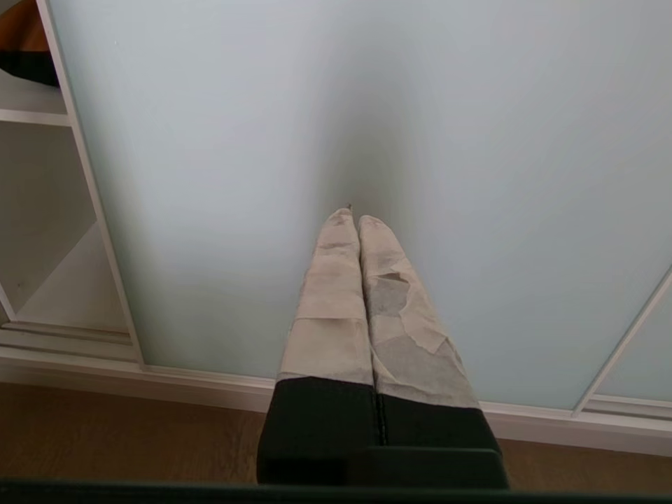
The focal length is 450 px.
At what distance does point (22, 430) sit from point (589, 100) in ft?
3.447

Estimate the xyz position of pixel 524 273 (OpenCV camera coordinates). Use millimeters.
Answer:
(273, 31, 667)

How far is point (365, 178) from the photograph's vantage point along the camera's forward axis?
1.908ft

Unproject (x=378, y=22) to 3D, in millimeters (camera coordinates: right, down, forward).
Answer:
(43, -239, 470)

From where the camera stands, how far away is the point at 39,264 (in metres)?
0.983

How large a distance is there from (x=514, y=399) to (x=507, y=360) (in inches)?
4.47

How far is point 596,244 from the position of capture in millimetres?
632

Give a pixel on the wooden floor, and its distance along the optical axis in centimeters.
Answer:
(73, 434), 81.0 centimeters

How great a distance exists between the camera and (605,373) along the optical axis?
79.8cm

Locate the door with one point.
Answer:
(493,175)

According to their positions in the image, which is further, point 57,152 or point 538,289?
point 57,152

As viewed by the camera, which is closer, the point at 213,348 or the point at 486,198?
the point at 486,198

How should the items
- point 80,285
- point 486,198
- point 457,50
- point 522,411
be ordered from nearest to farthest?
1. point 457,50
2. point 486,198
3. point 522,411
4. point 80,285

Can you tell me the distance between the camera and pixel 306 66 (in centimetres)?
50.1

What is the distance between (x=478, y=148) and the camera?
551mm

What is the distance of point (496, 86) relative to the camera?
0.505 m

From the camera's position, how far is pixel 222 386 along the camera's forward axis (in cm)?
86.0

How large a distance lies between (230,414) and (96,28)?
70.1 centimetres

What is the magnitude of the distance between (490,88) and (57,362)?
895mm
